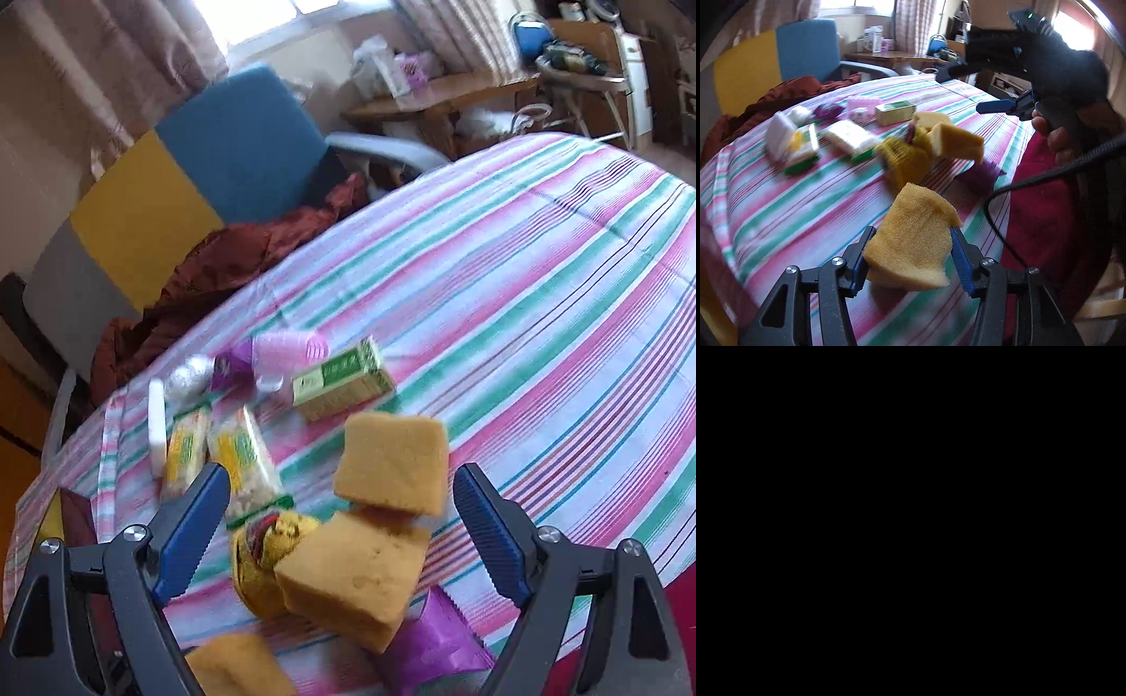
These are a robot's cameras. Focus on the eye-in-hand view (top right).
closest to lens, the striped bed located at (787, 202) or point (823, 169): the striped bed located at (787, 202)
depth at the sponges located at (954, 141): 17.1 cm
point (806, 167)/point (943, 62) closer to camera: point (806, 167)
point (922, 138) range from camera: 17.8 cm
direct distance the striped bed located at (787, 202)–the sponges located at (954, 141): 20.6 cm
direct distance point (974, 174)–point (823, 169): 19.0 cm
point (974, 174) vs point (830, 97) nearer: point (974, 174)
